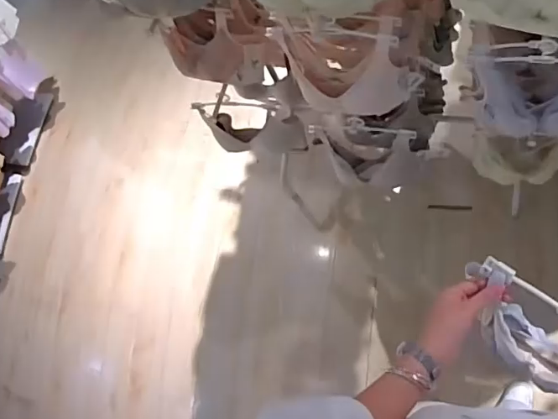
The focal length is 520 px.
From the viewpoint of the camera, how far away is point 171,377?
1.718m

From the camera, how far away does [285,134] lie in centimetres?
141.2

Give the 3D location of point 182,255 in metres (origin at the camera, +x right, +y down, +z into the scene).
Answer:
(-0.358, 0.172, 1.858)

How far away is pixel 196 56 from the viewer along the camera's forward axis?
1161 millimetres

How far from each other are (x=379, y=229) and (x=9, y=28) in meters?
1.645

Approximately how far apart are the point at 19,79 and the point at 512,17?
204.6 cm

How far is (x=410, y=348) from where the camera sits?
0.594 meters

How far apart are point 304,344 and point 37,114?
1.602 metres

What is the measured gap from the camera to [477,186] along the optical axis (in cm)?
153.9

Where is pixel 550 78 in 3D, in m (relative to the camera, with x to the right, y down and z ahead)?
(0.501, -0.242, 0.843)

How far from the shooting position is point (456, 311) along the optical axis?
0.598 m

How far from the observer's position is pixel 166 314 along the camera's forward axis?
1789 mm

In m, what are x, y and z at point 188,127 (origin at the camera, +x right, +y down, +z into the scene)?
(-0.378, -0.311, 2.087)

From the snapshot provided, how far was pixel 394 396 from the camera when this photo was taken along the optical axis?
1.779ft

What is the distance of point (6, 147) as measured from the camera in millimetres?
2206
